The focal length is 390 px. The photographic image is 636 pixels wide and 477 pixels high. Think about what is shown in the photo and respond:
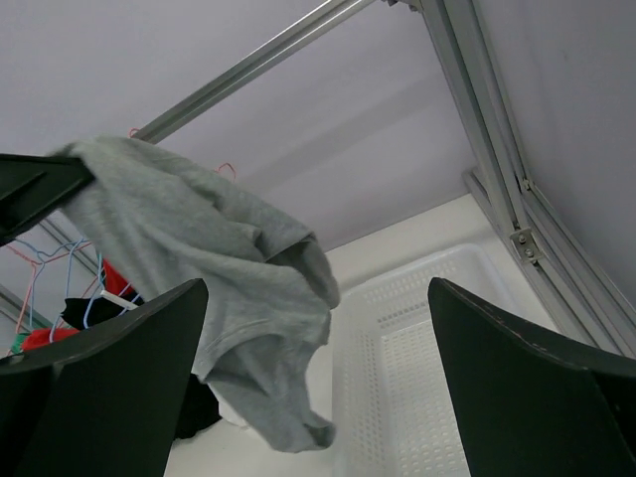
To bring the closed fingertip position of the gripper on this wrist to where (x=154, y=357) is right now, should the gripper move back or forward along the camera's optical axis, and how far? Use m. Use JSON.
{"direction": "back", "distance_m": 0.044}

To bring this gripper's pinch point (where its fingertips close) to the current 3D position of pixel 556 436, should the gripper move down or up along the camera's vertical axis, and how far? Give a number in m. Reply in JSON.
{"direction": "down", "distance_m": 0.018}

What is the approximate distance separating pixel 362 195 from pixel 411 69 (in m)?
0.314

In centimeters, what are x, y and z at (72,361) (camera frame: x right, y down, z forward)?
(-4.8, 2.3, 7.4)

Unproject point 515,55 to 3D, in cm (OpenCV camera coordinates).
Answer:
(31.7, -30.5, 62.1)

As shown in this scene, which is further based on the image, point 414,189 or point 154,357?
point 414,189

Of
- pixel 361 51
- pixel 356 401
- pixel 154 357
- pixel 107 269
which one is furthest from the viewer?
pixel 107 269

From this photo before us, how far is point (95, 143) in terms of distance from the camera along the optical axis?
0.308 m

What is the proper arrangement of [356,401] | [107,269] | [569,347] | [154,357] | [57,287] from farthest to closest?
[57,287], [107,269], [356,401], [154,357], [569,347]

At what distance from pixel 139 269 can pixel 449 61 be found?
0.454 meters

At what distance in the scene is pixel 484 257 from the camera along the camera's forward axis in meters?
0.587

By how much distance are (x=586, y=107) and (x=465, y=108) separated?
0.148 m

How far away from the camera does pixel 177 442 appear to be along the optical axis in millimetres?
783

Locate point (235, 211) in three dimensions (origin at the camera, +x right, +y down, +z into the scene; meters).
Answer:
(-0.078, -0.030, 0.357)

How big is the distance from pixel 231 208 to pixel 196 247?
58 millimetres

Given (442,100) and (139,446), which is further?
(442,100)

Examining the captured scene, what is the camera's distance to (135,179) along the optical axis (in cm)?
30.6

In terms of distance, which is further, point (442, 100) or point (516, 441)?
point (442, 100)

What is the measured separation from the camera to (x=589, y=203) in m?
0.547

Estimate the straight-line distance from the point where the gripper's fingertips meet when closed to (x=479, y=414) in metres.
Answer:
0.070

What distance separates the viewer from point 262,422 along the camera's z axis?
381 millimetres

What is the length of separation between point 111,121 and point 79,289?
536mm

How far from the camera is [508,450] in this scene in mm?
89

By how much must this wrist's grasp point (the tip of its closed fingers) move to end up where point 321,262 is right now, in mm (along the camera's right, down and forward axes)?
(4, 2, 246)

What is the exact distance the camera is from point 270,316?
341mm

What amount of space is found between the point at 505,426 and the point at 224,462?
2.343 feet

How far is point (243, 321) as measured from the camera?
333 mm
